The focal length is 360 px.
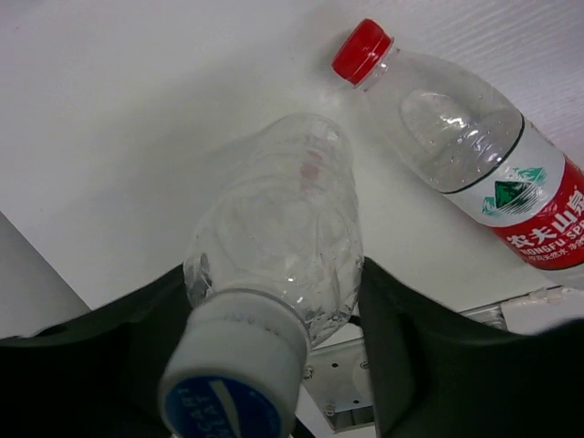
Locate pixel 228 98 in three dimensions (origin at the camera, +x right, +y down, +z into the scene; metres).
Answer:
(-0.046, -0.084, 0.248)

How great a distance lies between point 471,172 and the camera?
0.20 metres

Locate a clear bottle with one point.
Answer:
(283, 210)

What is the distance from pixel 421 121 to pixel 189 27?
6.23 inches

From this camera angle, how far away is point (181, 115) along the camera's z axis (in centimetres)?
25.7

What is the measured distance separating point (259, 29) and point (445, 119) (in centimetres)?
12.8

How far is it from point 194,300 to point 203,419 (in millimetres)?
39

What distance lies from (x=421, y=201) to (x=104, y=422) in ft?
0.81

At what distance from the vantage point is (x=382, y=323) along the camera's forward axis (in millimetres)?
100

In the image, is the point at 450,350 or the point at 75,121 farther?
the point at 75,121

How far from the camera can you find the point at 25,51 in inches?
9.68

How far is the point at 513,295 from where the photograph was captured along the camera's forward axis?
11.95 inches

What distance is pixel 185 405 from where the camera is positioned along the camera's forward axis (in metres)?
0.07

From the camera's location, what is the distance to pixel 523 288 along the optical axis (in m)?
0.30

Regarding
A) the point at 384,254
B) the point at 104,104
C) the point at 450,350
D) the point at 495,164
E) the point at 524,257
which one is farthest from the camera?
the point at 384,254

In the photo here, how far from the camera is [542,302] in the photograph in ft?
0.98

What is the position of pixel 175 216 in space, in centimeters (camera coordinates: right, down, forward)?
(-10.0, -0.2, 29.8)

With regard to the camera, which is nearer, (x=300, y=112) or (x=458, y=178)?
(x=458, y=178)
